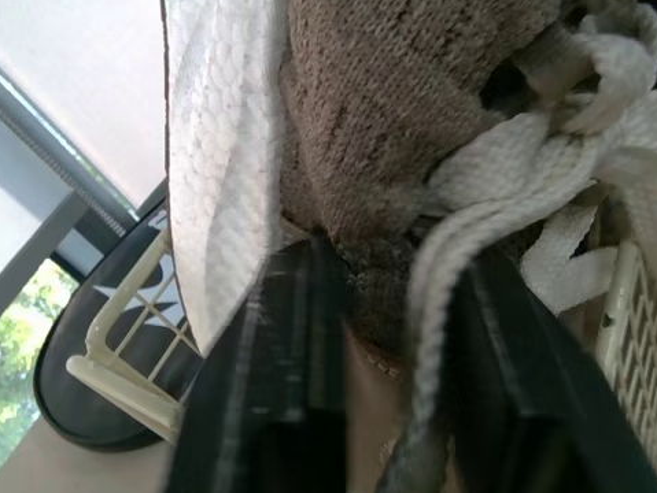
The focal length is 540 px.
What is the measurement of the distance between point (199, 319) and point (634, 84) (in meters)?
0.091

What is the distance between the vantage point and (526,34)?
0.225 ft

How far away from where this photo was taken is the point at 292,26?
8.1 centimetres

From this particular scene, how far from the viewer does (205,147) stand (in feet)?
0.331

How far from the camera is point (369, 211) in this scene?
0.079 meters

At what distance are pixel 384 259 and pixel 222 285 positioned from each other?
40mm

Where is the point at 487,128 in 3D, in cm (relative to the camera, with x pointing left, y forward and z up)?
(-2.2, 7.3, 1.6)

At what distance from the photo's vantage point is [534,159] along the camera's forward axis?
0.076 m

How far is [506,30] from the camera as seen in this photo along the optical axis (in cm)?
6.8

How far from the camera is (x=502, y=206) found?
75 mm

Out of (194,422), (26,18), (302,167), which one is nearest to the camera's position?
(194,422)

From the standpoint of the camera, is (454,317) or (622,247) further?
(622,247)

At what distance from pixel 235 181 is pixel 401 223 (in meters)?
0.035

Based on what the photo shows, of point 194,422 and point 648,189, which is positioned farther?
point 648,189

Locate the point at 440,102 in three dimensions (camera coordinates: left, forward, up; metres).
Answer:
(-0.015, 0.070, 0.019)

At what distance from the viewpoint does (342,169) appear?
7.8 cm

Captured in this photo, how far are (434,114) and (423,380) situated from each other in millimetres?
34

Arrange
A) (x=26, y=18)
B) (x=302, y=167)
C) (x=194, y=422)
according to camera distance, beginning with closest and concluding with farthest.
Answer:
(x=194, y=422), (x=302, y=167), (x=26, y=18)

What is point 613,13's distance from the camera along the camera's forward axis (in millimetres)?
77

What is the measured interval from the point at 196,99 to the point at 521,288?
0.220 ft

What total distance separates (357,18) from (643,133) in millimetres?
52

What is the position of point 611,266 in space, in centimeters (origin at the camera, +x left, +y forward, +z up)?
(-6.0, 11.5, -0.4)

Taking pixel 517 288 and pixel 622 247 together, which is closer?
pixel 517 288
